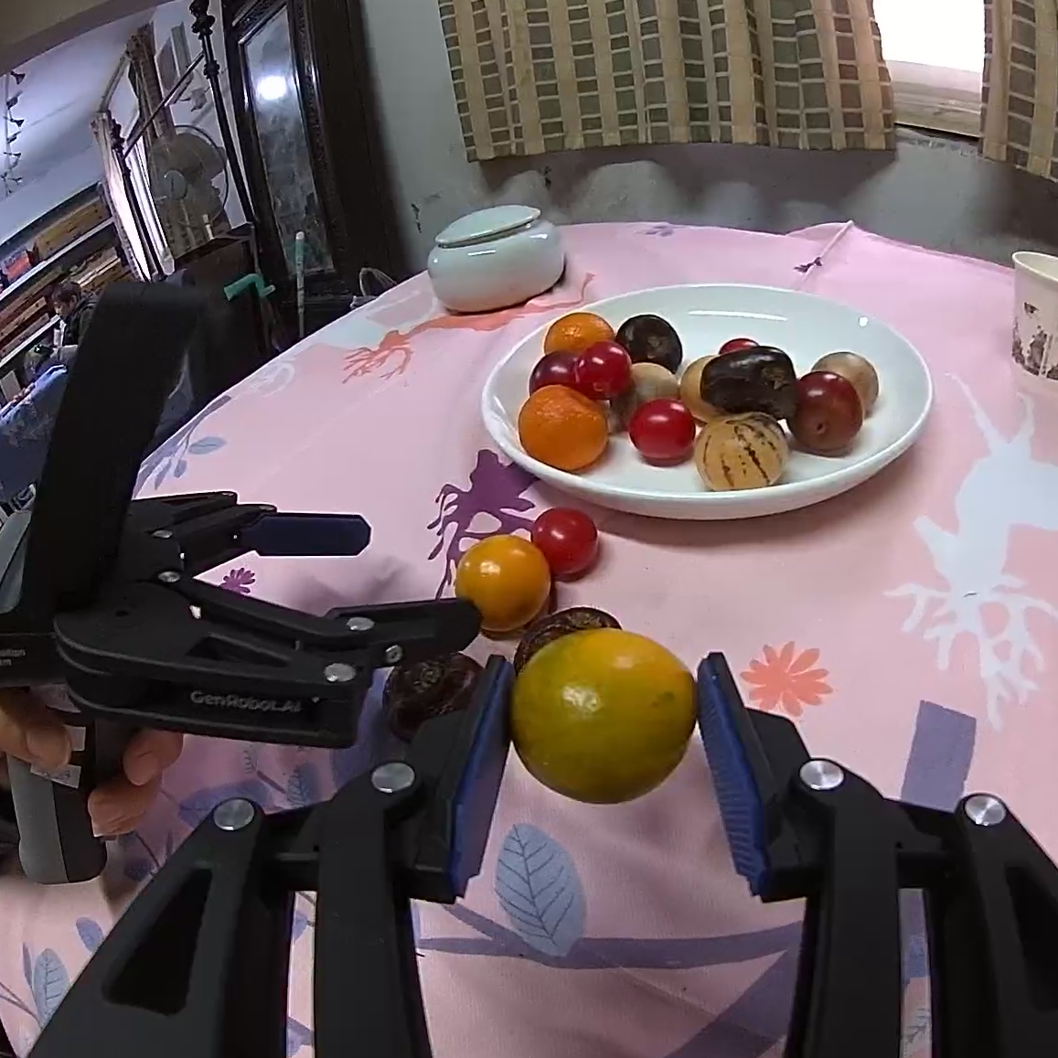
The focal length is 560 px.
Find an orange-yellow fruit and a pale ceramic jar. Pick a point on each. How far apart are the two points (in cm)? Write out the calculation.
Orange-yellow fruit: at (559, 423), depth ≈ 26.3 cm
Pale ceramic jar: at (492, 258), depth ≈ 47.1 cm
Gap across the image ≈ 21.7 cm
Depth gap = 47.1 - 26.3 = 20.8 cm
Straight-line distance = √(gap across the image² + depth gap²) = √(21.7² + 20.8²) = 30.1 cm
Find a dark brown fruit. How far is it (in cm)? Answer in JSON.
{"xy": [756, 378], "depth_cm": 23.1}
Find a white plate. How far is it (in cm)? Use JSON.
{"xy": [807, 325], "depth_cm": 35.3}
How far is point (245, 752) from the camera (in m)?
0.191
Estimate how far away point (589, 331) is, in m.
0.325
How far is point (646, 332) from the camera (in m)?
0.327
